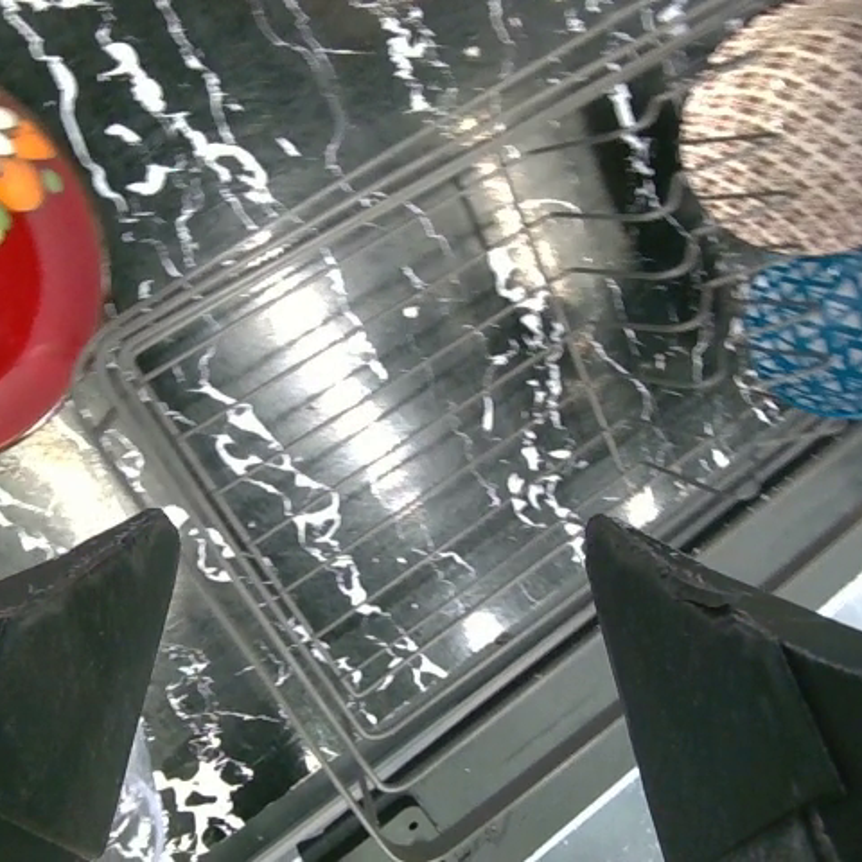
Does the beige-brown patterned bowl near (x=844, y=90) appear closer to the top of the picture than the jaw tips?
Yes.
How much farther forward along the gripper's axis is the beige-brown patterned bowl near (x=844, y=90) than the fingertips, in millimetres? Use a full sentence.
The gripper's remaining advance to be level with the beige-brown patterned bowl near (x=844, y=90) is 237mm.
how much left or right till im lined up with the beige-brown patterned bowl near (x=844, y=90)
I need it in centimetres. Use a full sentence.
Relative to the jaws, the side-to-side position of the beige-brown patterned bowl near (x=844, y=90) is 20.1cm right.
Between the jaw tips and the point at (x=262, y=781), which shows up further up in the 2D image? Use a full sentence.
The jaw tips are further up in the 2D image.
